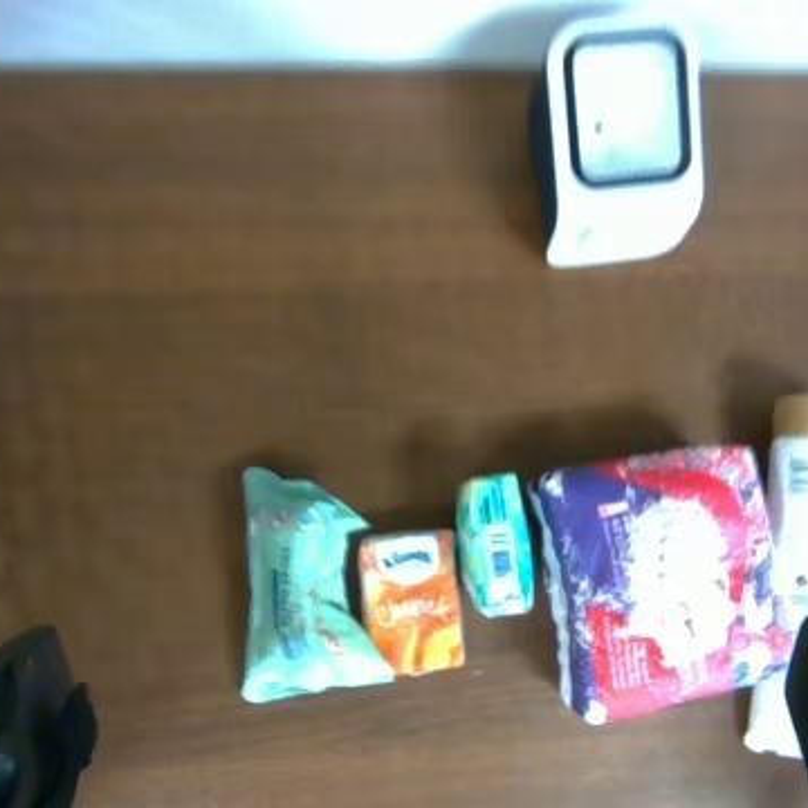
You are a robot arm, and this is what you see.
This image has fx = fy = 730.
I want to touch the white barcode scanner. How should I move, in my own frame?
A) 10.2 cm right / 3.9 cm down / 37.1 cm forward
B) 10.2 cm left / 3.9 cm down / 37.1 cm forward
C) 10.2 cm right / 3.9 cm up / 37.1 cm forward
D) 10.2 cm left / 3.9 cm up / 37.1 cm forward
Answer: C)
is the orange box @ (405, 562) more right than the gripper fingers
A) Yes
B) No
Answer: B)
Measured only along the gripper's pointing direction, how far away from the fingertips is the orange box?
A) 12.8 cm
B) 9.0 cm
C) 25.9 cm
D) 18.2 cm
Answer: C)
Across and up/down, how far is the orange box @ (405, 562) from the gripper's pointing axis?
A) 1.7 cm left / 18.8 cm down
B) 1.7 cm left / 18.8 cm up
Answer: A)
